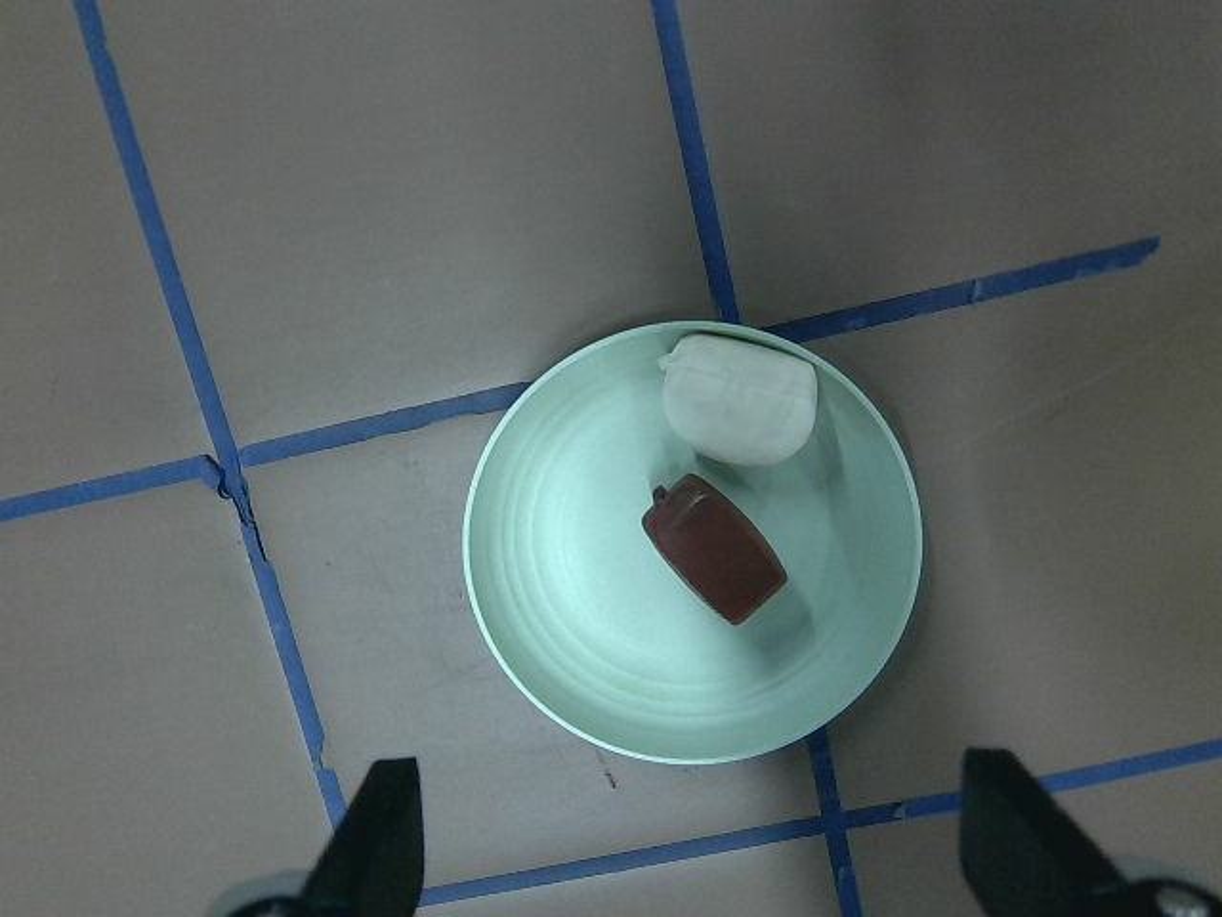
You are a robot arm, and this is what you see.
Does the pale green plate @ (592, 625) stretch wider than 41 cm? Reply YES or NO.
NO
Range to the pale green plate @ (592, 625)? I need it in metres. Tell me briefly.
Seen from the camera, the pale green plate @ (592, 625) lies at a depth of 0.416 m.
